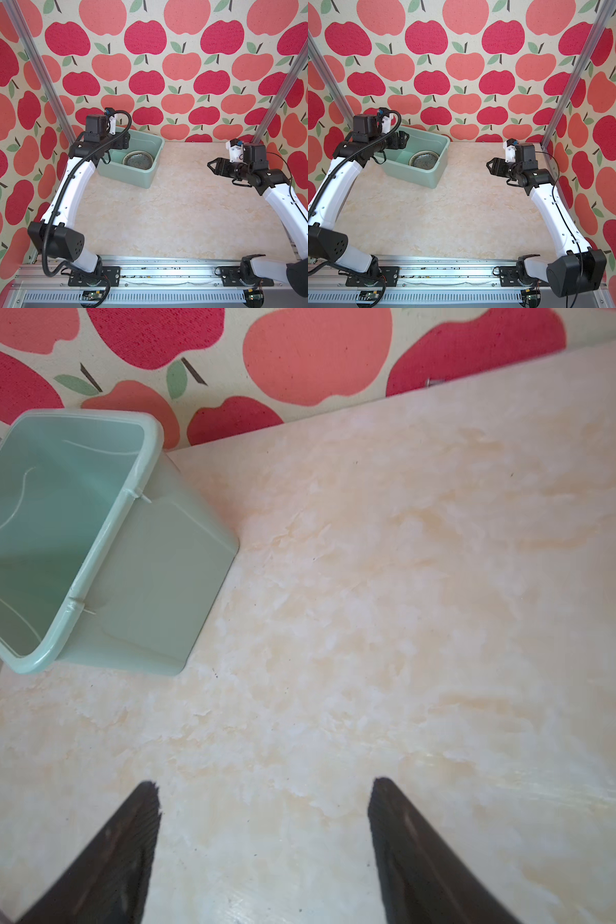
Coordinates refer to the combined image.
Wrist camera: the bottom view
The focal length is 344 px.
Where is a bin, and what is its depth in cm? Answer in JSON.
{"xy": [148, 586], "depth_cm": 36.3}
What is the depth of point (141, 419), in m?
0.327
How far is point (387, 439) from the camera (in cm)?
42.1
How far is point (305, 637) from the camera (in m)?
0.390
